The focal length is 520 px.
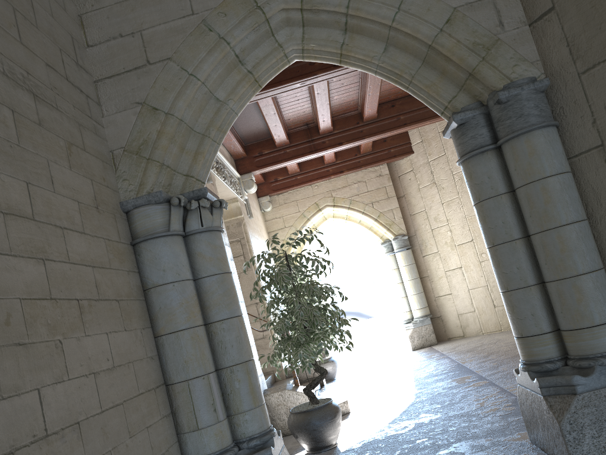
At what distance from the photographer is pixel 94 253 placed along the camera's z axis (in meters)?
2.14

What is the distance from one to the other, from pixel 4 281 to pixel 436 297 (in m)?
7.35

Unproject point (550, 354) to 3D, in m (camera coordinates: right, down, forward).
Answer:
(1.17, 0.48, 2.48)

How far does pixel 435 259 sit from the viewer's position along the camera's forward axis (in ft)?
26.7

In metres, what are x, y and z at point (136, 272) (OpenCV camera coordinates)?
(-0.80, 0.10, 2.53)

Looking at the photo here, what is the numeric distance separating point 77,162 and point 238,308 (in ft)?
3.41

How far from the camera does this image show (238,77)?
109 inches

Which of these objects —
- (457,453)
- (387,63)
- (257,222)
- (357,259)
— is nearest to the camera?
(387,63)

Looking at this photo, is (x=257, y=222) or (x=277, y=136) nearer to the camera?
(x=277, y=136)

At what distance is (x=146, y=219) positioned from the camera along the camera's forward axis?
2546mm

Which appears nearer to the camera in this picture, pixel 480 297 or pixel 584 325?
pixel 584 325

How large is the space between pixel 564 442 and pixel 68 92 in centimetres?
267

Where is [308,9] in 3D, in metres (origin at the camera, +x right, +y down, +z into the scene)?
(0.03, -1.23, 2.67)

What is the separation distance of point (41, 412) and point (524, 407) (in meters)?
2.33

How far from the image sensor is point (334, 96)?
6.16m

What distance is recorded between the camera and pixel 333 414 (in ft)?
12.2

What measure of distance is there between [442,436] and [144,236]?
2.23 metres

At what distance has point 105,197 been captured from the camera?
94.6 inches

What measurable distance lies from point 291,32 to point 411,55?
25.2 inches

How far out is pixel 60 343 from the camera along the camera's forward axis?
67.5 inches

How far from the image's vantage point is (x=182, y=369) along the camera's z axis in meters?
2.45

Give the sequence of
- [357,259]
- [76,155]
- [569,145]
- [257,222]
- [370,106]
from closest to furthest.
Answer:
1. [76,155]
2. [569,145]
3. [370,106]
4. [257,222]
5. [357,259]

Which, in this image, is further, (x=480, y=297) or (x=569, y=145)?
(x=480, y=297)
